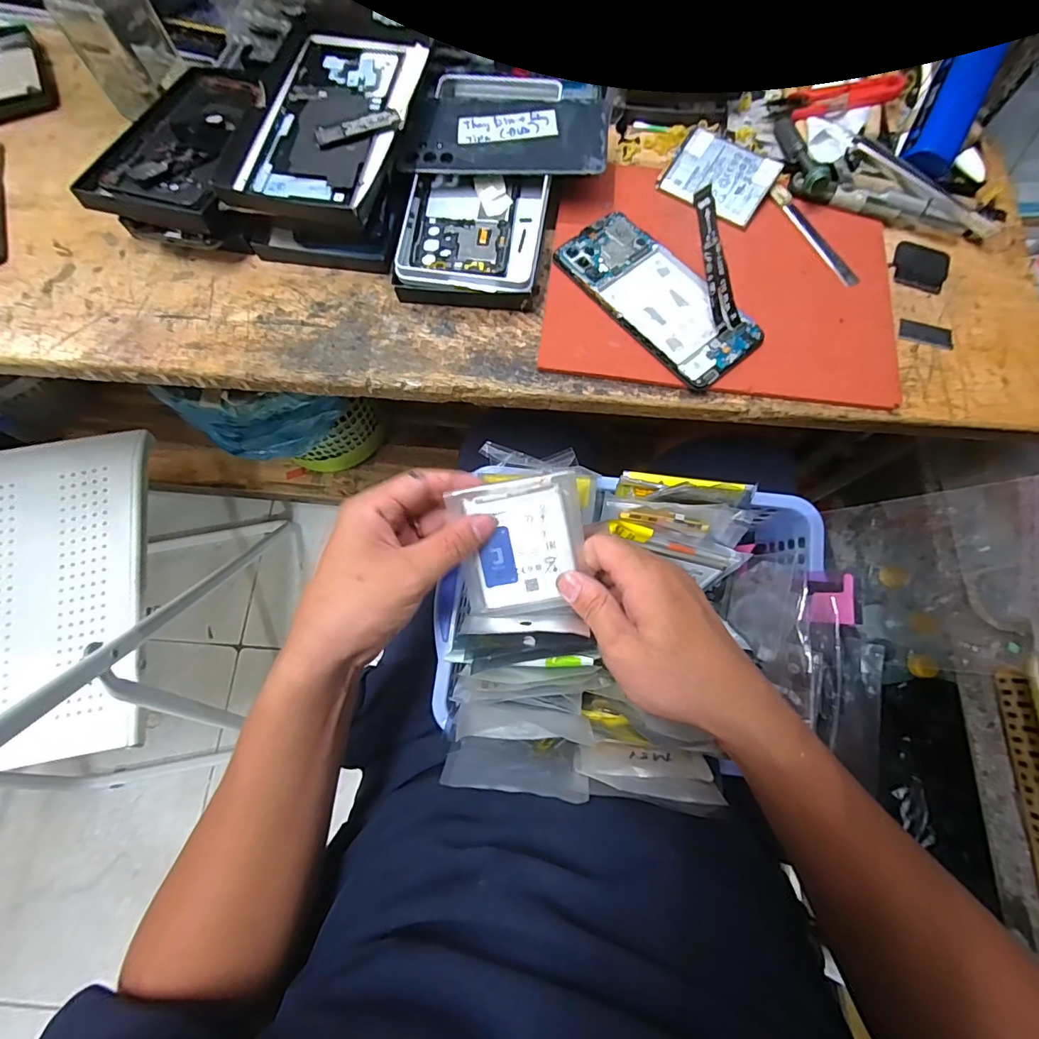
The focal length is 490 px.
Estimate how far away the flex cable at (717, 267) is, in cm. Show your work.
Opposite edges: (698, 190), (729, 331)
Physical size: about 9.4 cm
Size in the image = sqrt((729 - 698)^2 + (331 - 190)^2) = 144 px
Distance from the camera = focal length * physical size / size in the image = 490 * 9.4 / 144 = 32.0 cm
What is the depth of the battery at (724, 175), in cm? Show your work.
Opposite edges: (674, 155), (766, 197)
Physical size: about 7.9 cm
Size in the image = sqrt((766 - 674)^2 + (197 - 155)^2) = 101 px
Distance from the camera = focal length * physical size / size in the image = 490 * 7.9 / 101 = 38.3 cm
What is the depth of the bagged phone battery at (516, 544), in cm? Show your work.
Opposite edges: (510, 481), (533, 613)
Physical size: about 8.7 cm
Size in the image = sqrt((533 - 510)^2 + (613 - 481)^2) = 134 px
Distance from the camera = focal length * physical size / size in the image = 490 * 8.7 / 134 = 31.8 cm
